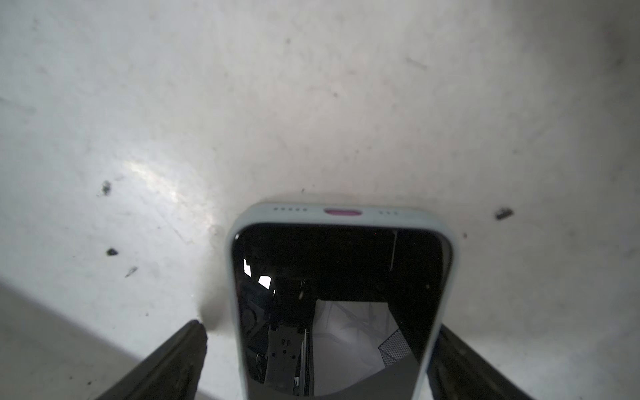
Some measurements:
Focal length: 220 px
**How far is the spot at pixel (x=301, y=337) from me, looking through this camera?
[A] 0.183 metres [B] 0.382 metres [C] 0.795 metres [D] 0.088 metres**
[D]

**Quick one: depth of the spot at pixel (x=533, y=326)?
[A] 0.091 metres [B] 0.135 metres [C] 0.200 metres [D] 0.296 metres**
[A]

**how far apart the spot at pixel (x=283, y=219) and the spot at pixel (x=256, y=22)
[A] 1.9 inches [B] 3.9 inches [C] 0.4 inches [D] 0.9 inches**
[A]

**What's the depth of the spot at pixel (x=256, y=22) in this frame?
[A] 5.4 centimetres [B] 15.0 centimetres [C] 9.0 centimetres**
[A]

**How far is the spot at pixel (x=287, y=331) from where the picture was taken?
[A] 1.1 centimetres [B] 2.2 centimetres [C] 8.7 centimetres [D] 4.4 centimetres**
[C]

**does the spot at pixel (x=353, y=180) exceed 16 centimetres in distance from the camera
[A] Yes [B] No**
[B]

